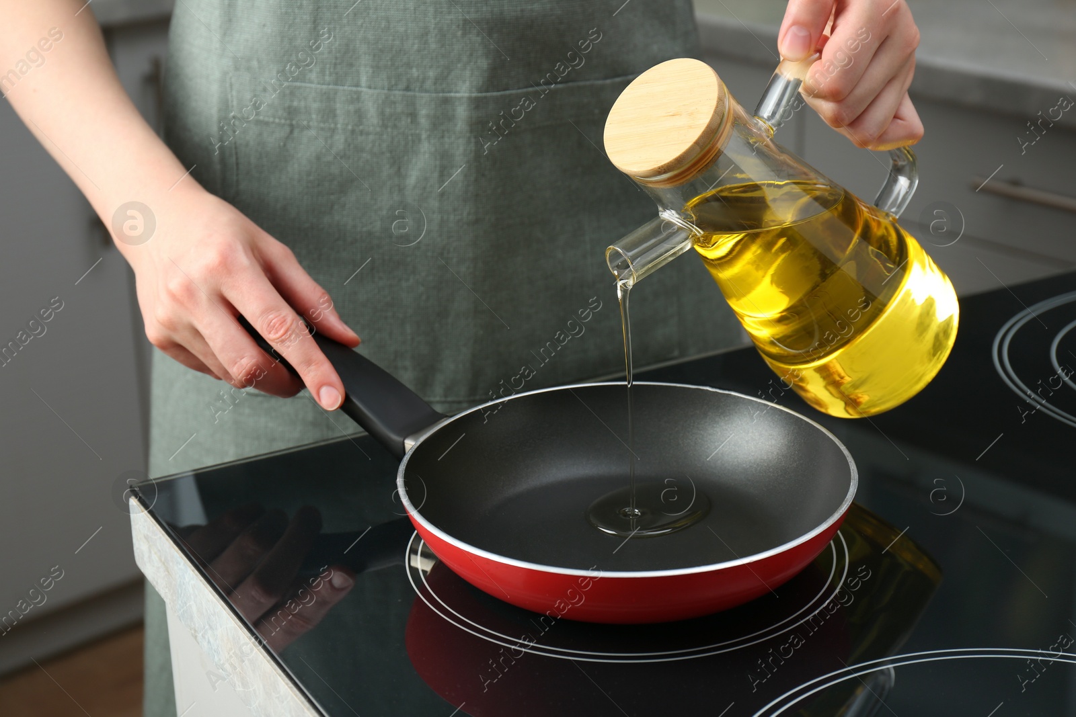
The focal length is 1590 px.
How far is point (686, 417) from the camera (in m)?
0.896
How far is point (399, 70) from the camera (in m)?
1.074
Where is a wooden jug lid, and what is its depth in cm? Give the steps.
Pixel: (666, 119)
Endpoints: (615, 166), (717, 74)
Size in the image = √((717 − 615)² + (166 − 74)²) = 137 px
Actual size ≈ 6.2 cm
Distance from the camera = focal length × actual size ÷ size in the image = 1590 × 6.2 ÷ 137 = 72.0 cm
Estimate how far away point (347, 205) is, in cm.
110.0
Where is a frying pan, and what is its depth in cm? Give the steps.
Pixel: (578, 458)
Endpoints: (255, 338), (840, 523)
Size in the image = √((840 − 255)² + (523 − 338)²) = 614 px
Actual size ≈ 32.6 cm
Distance from the camera = focal length × actual size ÷ size in the image = 1590 × 32.6 ÷ 614 = 84.4 cm
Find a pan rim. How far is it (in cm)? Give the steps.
Pixel: (625, 574)
Endpoints: (399, 494), (855, 494)
Size in the image = 855 − 399 = 456 px
Actual size ≈ 21.1 cm
Distance from the camera = focal length × actual size ÷ size in the image = 1590 × 21.1 ÷ 456 = 73.6 cm
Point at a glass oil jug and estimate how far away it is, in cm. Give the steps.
Pixel: (783, 240)
Endpoints: (627, 88), (928, 382)
Size in the image = √((928 − 627)² + (382 − 88)²) = 421 px
Actual size ≈ 21.0 cm
Distance from the camera = focal length × actual size ÷ size in the image = 1590 × 21.0 ÷ 421 = 79.3 cm
